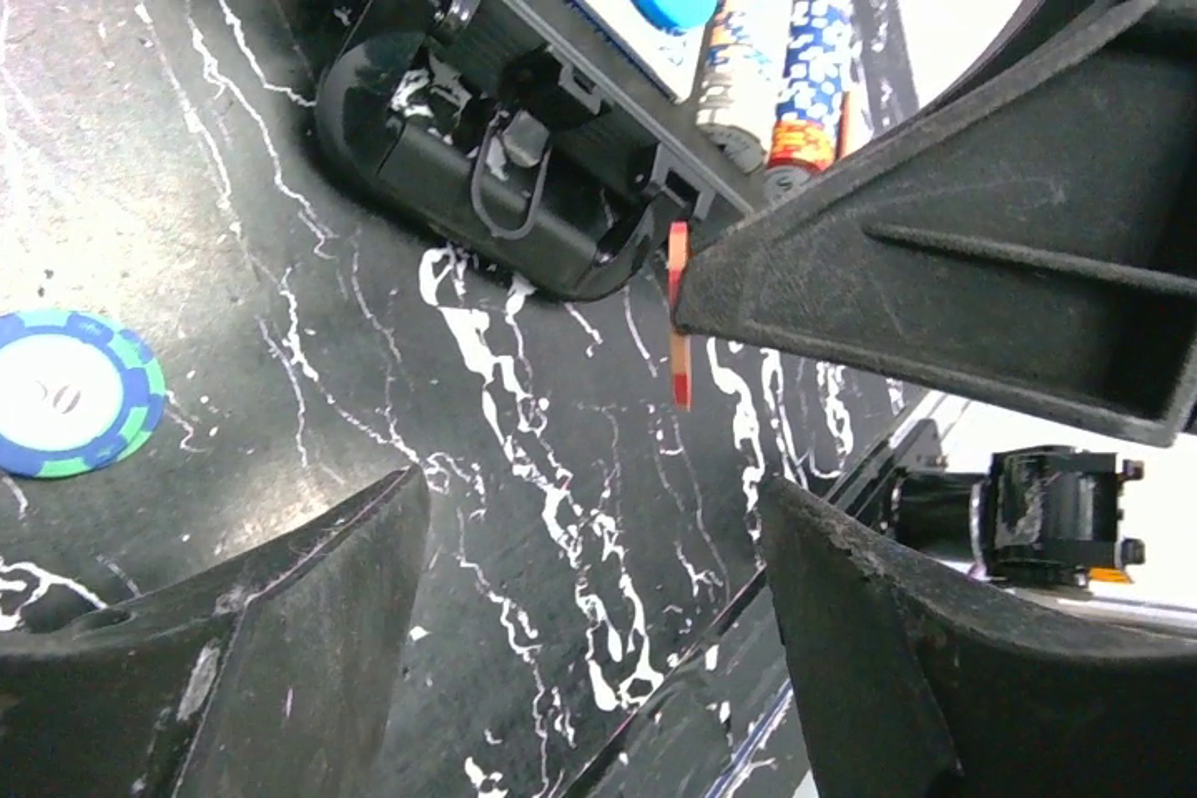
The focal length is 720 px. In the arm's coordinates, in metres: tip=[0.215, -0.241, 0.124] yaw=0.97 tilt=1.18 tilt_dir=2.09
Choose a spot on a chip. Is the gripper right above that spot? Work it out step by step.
Chip: pixel (52, 378)
Spot straight below the gripper: (335, 487)
Error right in the picture ≈ -0.075 m
Error up in the picture ≈ 0.026 m
Picture right, in the arm's axes = (cos(yaw), sin(yaw)) = (cos(0.97), sin(0.97)) = (0.565, 0.825)
Picture up, in the arm's axes = (-sin(yaw), cos(yaw)) = (-0.825, 0.565)
Move = error right · picture right + error up · picture up = -0.075 · (0.565, 0.825) + 0.026 · (-0.825, 0.565) = (-0.064, -0.047) m
New position = tip + move = (0.215, -0.241) + (-0.064, -0.047) = (0.151, -0.288) m
Length of the move = √((-0.064)² + (-0.047)²) = 0.079 m
Lined up (within 0.02 m)? 0.079 ≥ 0.02, so no
